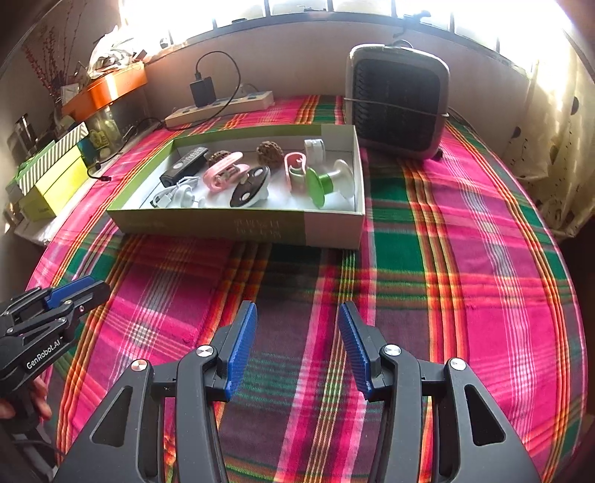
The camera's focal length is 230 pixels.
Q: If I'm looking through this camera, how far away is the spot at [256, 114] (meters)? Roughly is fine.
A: I'd say 0.38 meters.
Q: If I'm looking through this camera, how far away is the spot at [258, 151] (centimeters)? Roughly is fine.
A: I'd estimate 22 centimeters.
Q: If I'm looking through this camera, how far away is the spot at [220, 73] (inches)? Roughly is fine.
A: The spot at [220, 73] sits about 17 inches away.
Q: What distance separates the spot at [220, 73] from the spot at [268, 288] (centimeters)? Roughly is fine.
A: I get 56 centimeters.
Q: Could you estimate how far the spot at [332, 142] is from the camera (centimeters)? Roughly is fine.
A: It's about 24 centimeters away.
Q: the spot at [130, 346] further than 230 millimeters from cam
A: no
